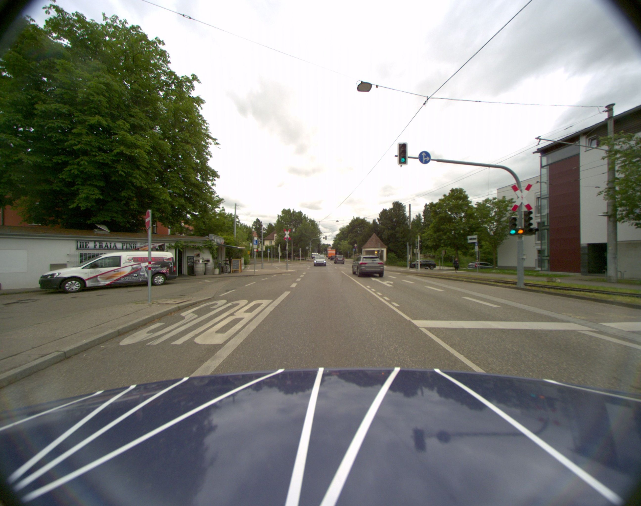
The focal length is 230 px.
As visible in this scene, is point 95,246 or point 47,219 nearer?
point 95,246

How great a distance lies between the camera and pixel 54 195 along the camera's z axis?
12741 mm

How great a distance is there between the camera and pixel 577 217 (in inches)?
690

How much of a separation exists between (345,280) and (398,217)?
107ft

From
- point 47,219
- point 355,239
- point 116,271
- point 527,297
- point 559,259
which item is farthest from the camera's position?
point 355,239

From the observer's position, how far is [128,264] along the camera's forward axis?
10.9 m

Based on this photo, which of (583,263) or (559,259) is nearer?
(583,263)

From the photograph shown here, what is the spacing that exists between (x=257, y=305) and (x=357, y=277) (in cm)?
1079

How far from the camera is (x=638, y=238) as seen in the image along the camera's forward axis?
1438cm

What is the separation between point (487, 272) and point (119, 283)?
29273 millimetres

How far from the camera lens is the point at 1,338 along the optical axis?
4.73 meters

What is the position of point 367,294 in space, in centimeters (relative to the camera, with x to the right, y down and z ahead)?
(196, 165, 965)

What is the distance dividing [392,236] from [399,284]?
33416 mm

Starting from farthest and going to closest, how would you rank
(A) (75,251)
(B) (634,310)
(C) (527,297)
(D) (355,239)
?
(D) (355,239) → (A) (75,251) → (C) (527,297) → (B) (634,310)

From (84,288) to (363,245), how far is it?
4298cm

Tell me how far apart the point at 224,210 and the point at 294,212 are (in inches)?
833

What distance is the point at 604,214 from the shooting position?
16.0 metres

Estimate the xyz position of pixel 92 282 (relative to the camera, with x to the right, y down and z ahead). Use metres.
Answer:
(-10.04, 1.19, 9.85)

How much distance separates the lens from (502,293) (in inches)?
383

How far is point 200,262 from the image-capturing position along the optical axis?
16.8 metres

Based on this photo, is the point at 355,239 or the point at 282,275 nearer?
the point at 282,275

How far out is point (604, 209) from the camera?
1591 centimetres

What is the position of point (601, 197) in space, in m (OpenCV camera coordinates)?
(20.02, -4.19, 16.13)
